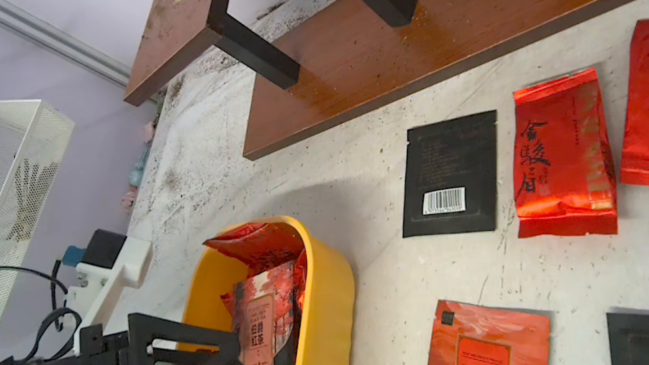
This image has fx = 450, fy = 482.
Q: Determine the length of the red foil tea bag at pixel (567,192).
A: 0.103m.
